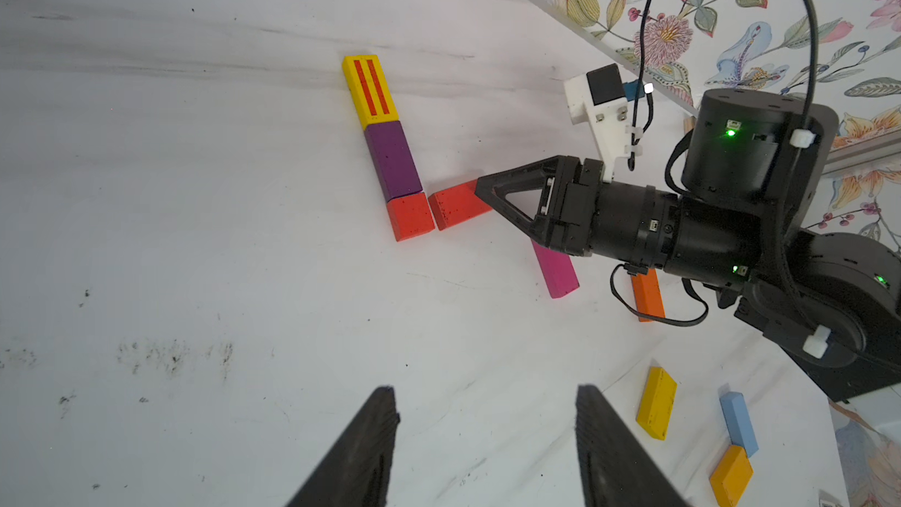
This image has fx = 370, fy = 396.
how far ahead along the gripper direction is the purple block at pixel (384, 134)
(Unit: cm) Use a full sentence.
In the gripper's forward direction, the gap from the tips to the purple block at pixel (384, 134) measures 22.7 centimetres.
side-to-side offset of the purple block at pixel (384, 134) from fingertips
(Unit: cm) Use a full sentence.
The horizontal offset in the image from the tool tip to the purple block at pixel (384, 134) is 8.3 centimetres to the left.
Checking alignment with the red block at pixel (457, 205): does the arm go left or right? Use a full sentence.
In this image, the red block at pixel (457, 205) sits on the gripper's left.
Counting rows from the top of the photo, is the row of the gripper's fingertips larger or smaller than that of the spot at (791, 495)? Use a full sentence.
The row number is smaller for the gripper's fingertips.
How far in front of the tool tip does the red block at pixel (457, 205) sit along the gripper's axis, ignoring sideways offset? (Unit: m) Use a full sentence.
The fingertips would come level with the red block at pixel (457, 205) after a forward move of 0.218 metres.
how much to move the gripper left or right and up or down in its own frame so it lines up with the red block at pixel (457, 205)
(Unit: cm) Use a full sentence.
It's 2.6 centimetres to the left and 5.8 centimetres down in the gripper's frame.
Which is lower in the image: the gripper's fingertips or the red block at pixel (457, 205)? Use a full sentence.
In the image, the gripper's fingertips appear lower than the red block at pixel (457, 205).
